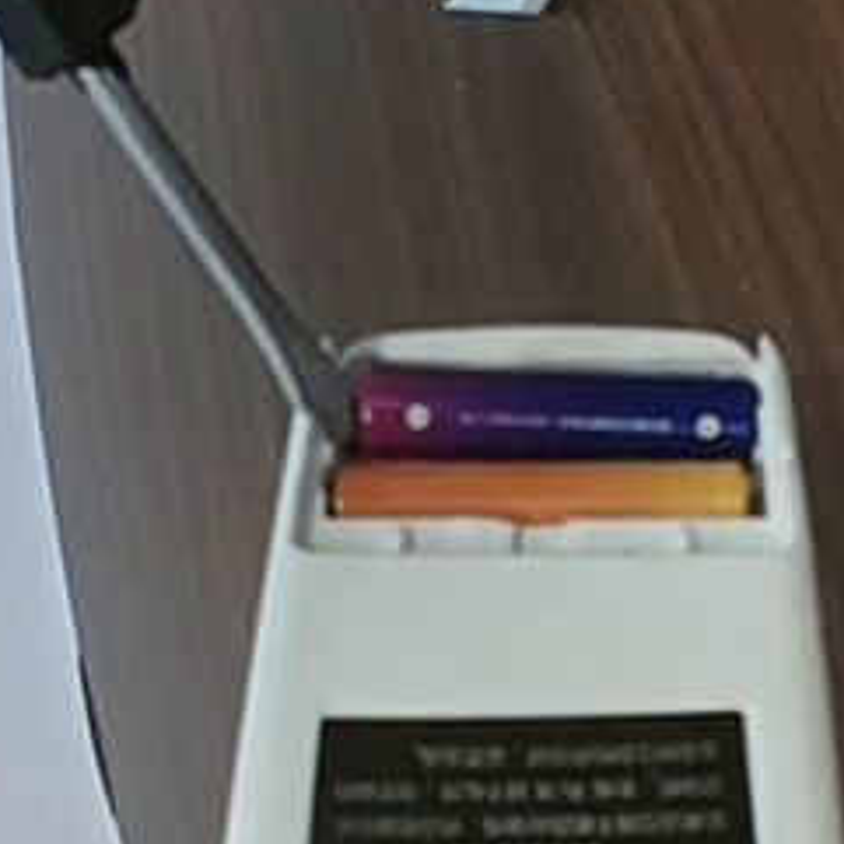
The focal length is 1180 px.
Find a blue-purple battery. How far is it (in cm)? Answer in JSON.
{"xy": [418, 411], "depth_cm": 12.5}
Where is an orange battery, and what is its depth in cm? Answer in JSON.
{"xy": [534, 492], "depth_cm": 11.8}
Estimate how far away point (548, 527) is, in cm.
11.5
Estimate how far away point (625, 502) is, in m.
0.117
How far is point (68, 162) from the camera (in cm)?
48.3
